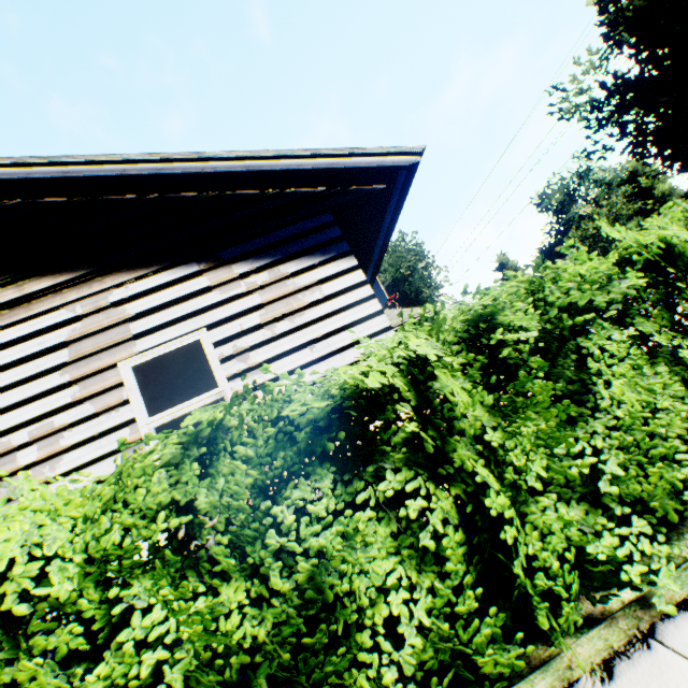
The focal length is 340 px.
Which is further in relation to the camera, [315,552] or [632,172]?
[632,172]

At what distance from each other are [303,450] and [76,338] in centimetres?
344

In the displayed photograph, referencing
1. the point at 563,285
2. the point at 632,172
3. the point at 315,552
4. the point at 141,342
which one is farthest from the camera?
the point at 632,172

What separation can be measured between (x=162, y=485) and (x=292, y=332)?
245 centimetres

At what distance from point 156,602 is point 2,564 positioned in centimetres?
81

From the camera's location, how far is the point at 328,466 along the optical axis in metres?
2.17

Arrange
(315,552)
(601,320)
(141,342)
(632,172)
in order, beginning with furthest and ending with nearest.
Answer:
(632,172)
(141,342)
(601,320)
(315,552)

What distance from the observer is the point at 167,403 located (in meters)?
8.66

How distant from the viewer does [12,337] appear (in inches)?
155

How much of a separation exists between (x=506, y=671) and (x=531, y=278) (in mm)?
2461

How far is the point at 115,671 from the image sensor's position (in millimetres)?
1772

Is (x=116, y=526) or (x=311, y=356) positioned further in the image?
(x=311, y=356)

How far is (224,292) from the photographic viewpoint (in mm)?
4289

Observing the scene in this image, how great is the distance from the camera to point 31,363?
3883 millimetres

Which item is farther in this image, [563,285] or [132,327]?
[132,327]

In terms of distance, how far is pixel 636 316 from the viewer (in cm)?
279

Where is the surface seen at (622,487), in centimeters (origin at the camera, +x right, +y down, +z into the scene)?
(192, 99, 236)

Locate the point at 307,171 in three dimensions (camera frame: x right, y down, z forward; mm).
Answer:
(-451, -2159, 4305)

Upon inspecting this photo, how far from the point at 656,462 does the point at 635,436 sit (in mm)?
217

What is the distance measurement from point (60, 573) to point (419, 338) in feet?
8.43

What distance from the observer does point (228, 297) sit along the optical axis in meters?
4.28

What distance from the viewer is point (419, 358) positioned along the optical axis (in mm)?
2715

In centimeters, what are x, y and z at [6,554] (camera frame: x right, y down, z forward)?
(-177, 110, 181)
